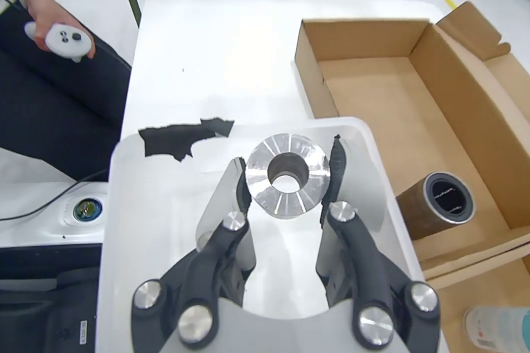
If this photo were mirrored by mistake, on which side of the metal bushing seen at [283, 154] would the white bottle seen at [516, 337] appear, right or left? left
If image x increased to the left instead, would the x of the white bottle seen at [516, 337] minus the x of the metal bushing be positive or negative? negative
